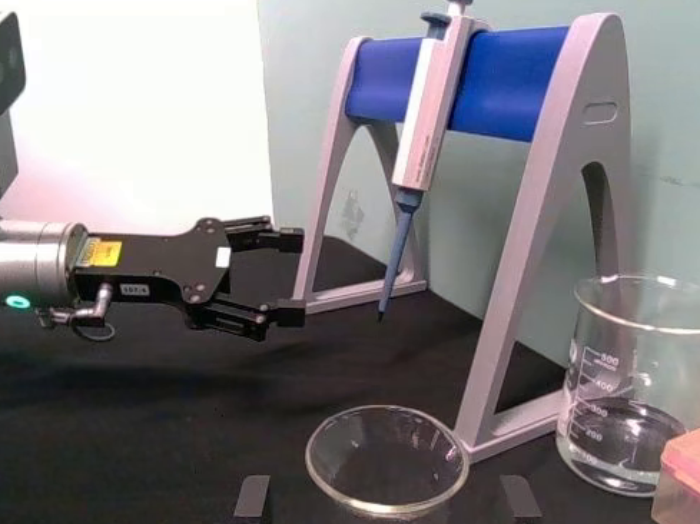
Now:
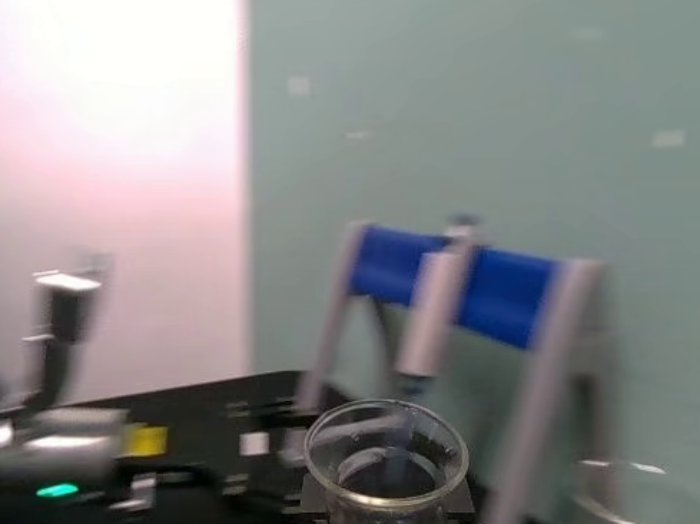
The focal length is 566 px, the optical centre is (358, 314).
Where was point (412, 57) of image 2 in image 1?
out of view
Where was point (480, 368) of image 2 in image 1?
[495, 201]
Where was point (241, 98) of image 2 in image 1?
out of view
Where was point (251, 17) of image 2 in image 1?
out of view
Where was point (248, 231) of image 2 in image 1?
[266, 92]
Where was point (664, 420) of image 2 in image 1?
[696, 228]
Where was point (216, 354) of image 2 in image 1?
hidden
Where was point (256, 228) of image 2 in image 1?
[273, 86]
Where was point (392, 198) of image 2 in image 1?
[403, 18]
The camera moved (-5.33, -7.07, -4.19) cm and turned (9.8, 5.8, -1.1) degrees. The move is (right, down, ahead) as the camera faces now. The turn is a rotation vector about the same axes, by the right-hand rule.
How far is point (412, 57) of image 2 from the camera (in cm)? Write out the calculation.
Match in image 1: out of view, so can't triangulate
Depth by eye: about 64.6 cm
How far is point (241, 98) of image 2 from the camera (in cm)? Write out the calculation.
Match in image 1: out of view, so can't triangulate
Depth by eye: about 103.0 cm
